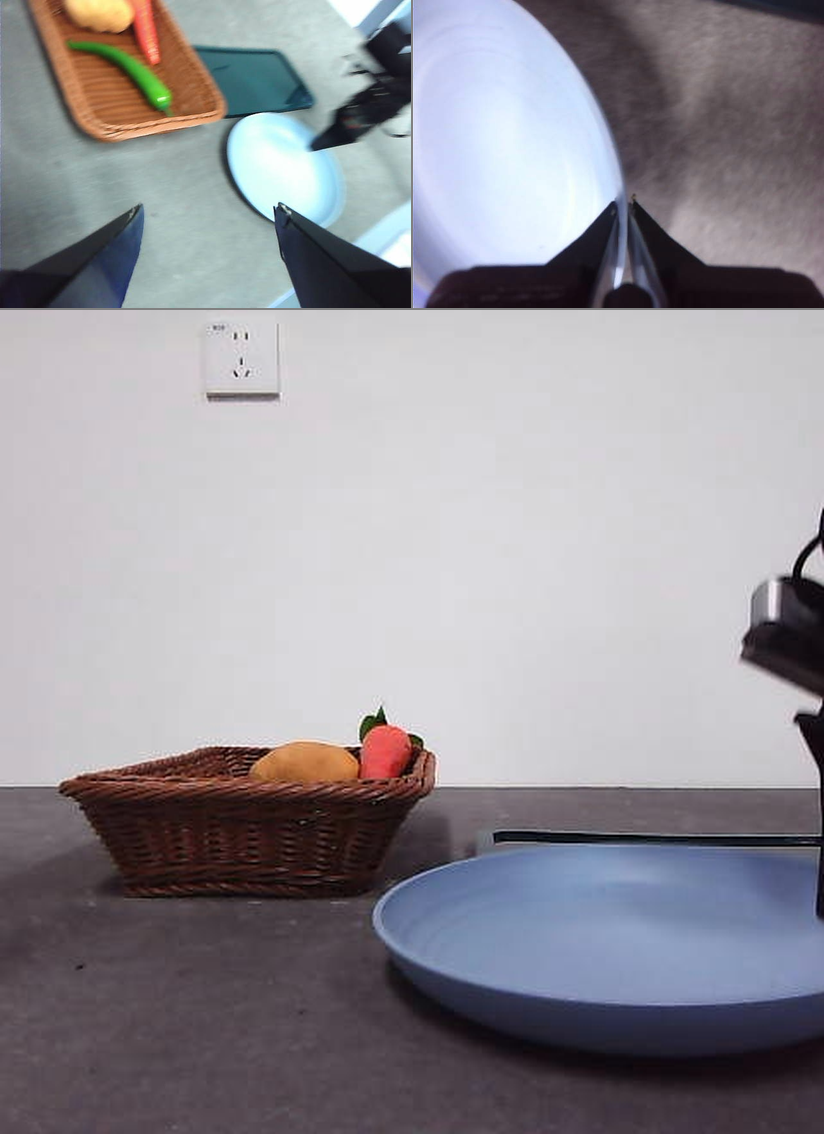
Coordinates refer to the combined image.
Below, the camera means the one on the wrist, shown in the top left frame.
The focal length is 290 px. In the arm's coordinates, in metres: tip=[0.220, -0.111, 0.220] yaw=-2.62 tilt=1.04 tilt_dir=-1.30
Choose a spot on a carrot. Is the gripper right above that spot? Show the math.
Carrot: pixel (148, 36)
Going straight down, the gripper lands at: (128, 297)
Gap right in the picture ≈ -0.036 m (measured parallel to the ground, though from here the point appears right of the landing spot)
Gap up in the picture ≈ 0.354 m
Picture right, in the arm's axes = (cos(yaw), sin(yaw)) = (cos(-2.62), sin(-2.62)) = (-0.867, -0.498)
Picture up, in the arm's axes = (-sin(yaw), cos(yaw)) = (0.498, -0.867)
Move = gap right × picture right + gap up × picture up = -0.036 × (-0.867, -0.498) + 0.354 × (0.498, -0.867) = (0.208, -0.289) m
Target = tip + move = (0.220, -0.111) + (0.208, -0.289) = (0.428, -0.400) m
Distance to move = √(0.208² + (-0.289)²) = 0.356 m
Lined up (within 0.02 m)? 0.356 ≥ 0.02, so no
